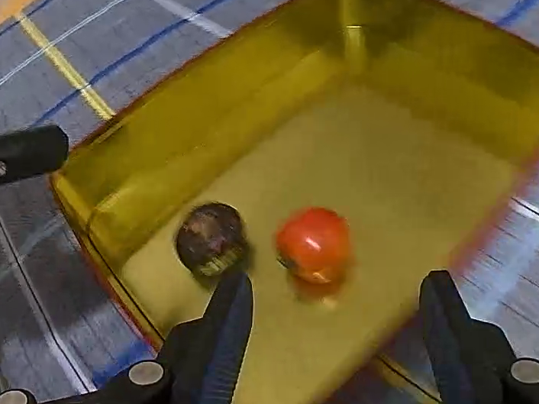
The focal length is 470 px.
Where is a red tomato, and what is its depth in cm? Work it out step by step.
Position in the image: (314, 241)
Edge pixels: (275, 245), (350, 245)
Span in pixels = 350 - 275 = 75 px
Physical span ~ 3.2 cm
Depth = focal length * physical span / span in pixels = 470 * 3.2 / 75 = 20.1 cm
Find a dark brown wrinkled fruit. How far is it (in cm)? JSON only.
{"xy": [212, 244], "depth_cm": 20.3}
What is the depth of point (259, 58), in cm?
28.5
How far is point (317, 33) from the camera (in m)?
0.310
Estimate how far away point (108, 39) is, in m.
0.364
